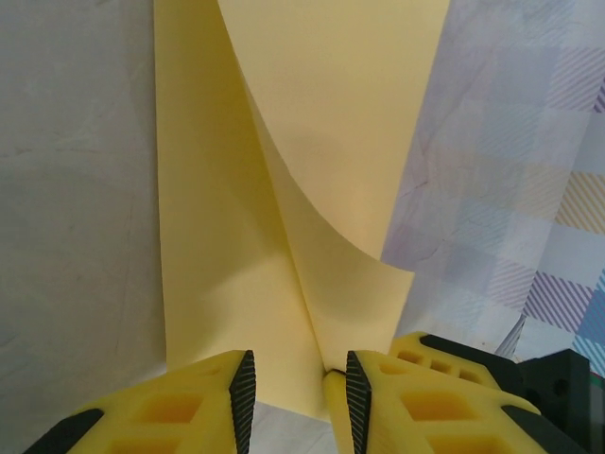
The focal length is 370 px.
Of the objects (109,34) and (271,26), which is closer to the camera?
(109,34)

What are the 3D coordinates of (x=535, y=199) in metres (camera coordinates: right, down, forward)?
(0.250, -0.031, 0.385)

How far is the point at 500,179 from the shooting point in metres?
0.27

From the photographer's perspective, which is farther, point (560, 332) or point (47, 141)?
point (560, 332)

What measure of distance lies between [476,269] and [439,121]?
0.562 ft

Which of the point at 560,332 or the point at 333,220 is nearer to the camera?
the point at 333,220

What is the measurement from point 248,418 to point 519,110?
26.4 centimetres

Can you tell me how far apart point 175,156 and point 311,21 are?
0.165 ft

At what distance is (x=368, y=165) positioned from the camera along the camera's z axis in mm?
130

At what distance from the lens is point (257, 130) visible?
0.09 meters

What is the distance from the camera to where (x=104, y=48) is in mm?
63

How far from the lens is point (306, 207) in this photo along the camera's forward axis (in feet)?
0.35

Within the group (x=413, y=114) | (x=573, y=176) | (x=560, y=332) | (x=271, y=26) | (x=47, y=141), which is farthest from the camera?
(x=560, y=332)

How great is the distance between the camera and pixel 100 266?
0.07m

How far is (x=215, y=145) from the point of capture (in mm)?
84

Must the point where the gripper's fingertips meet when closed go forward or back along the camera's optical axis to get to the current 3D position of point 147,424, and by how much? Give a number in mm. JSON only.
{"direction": "back", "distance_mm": 35}

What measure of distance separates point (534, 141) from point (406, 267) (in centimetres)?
20.9

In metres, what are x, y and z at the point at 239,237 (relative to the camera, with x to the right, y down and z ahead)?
(-0.015, 0.003, 0.098)

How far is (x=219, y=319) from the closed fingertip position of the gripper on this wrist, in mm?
26

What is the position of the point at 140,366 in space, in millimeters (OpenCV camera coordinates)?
(-38, 33, 88)

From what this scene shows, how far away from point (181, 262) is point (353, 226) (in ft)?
0.23

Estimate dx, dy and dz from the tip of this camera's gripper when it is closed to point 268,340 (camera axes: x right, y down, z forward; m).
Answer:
(-0.010, 0.001, 0.028)

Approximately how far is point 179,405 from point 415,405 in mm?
44

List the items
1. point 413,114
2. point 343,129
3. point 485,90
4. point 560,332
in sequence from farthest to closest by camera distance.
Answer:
point 560,332, point 485,90, point 413,114, point 343,129

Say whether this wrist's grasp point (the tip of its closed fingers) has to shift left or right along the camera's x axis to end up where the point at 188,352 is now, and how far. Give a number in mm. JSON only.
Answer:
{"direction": "left", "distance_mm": 29}

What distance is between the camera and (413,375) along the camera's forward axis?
73 mm

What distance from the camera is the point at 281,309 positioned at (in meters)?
0.12
